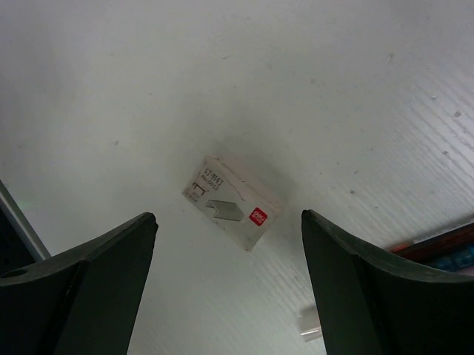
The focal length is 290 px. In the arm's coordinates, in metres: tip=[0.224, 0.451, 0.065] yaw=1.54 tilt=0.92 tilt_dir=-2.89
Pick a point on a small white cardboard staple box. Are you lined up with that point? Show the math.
Small white cardboard staple box: pixel (229, 201)
Going straight down, the gripper lands at: (239, 213)
Offset right in the image: about -0.006 m
Offset up in the image: about 0.007 m
Image right, in the arm's axes = (cos(yaw), sin(yaw)) = (cos(1.54), sin(1.54)) = (0.031, 1.000)
Image up, in the arm's axes = (-sin(yaw), cos(yaw)) = (-1.000, 0.031)
Move = offset right * image right + offset up * image up = -0.006 * (0.031, 1.000) + 0.007 * (-1.000, 0.031) = (-0.007, -0.006) m
Goal = tip + move = (0.224, 0.451) + (-0.007, -0.006) = (0.217, 0.445) m
Length of the move = sqrt((-0.007)^2 + (-0.006)^2) = 0.009 m
Lined up (within 0.02 m)? 0.009 < 0.02, so yes
